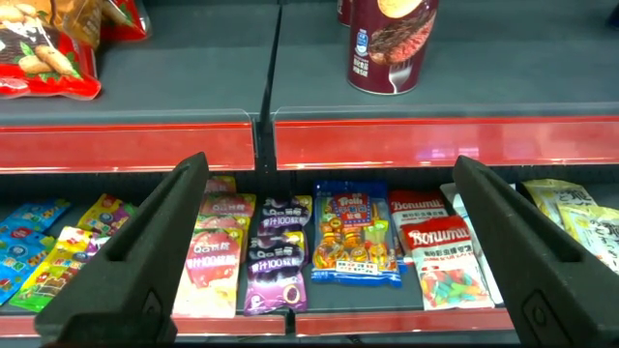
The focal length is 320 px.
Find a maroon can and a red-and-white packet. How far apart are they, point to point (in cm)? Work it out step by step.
Maroon can: pixel (392, 23), depth ≈ 23.7 cm
Red-and-white packet: pixel (452, 283), depth ≈ 57.7 cm
Difference across the image ≈ 37.1 cm
Depth difference = 57.7 - 23.7 = 34.0 cm
Total distance = √(difference across the image² + depth difference²) = √(37.1² + 34.0²) = 50.3 cm
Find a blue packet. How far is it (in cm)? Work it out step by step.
Location: (353, 257)
Edge pixels: (316, 231), (393, 234)
Span in pixels = √((393 - 316)² + (234 - 231)²) = 77 px
True span ≈ 15.6 cm
Distance = focal length × true span / span in pixels = 320 × 15.6 / 77 = 64.8 cm
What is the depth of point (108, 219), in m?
0.709
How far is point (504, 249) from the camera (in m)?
0.096
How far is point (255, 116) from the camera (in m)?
0.264
